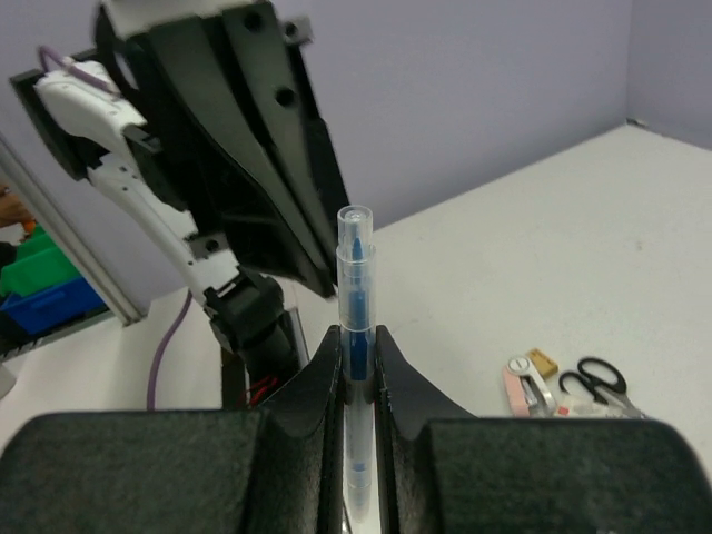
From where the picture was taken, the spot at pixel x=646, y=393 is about 16.3 inches away.
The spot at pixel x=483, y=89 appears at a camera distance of 30.4 inches.
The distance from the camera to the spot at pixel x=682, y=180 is 25.5 inches.
